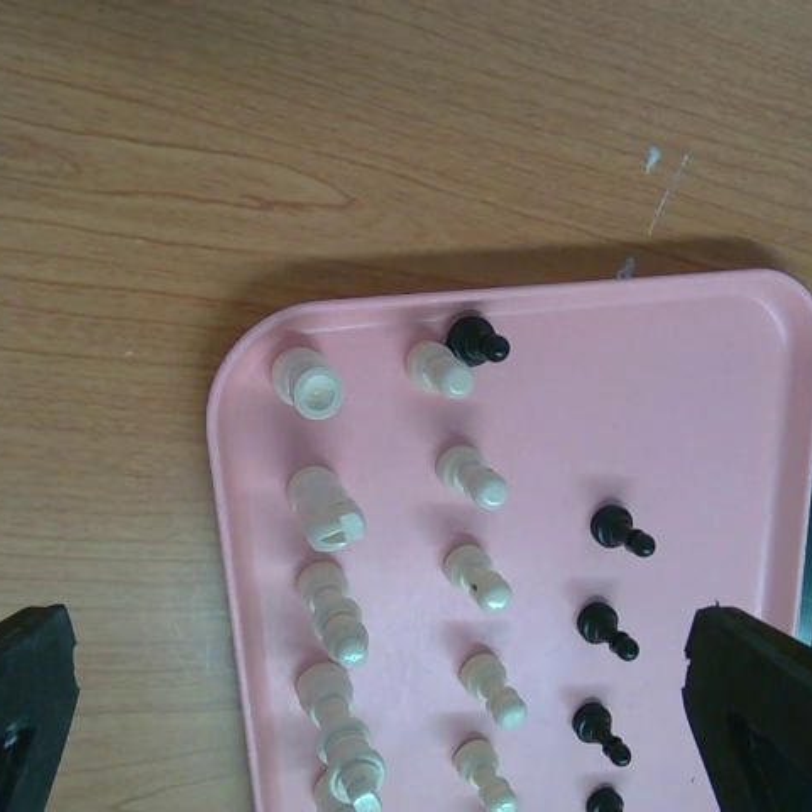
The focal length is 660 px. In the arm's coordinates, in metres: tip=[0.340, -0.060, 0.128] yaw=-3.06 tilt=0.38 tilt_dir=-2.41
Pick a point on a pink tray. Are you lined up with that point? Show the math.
Pink tray: pixel (687, 423)
Spot straight below the gripper: (269, 449)
Offset right in the image: about 0.153 m
Offset up in the image: about -0.003 m
Image right, in the arm's axes = (cos(yaw), sin(yaw)) = (cos(-3.06), sin(-3.06)) = (-0.997, -0.082)
Image up, in the arm's axes = (-sin(yaw), cos(yaw)) = (0.082, -0.997)
Move = offset right * image right + offset up * image up = 0.153 * (-0.997, -0.082) + (-0.003) * (0.082, -0.997) = (-0.153, -0.010) m
Goal = tip + move = (0.340, -0.060) + (-0.153, -0.010) = (0.187, -0.070) m
Length of the move = sqrt((-0.153)^2 + (-0.010)^2) = 0.153 m
Lined up (within 0.02 m)? 0.153 >= 0.02, so no
